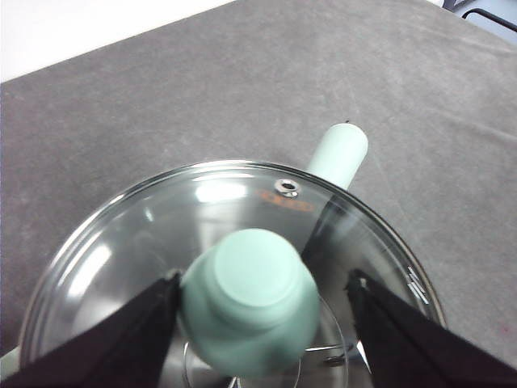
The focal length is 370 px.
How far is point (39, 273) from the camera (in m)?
0.290
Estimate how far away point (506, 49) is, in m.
0.582
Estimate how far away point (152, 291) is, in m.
0.106
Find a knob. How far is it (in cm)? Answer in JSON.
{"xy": [249, 301], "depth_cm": 10.6}
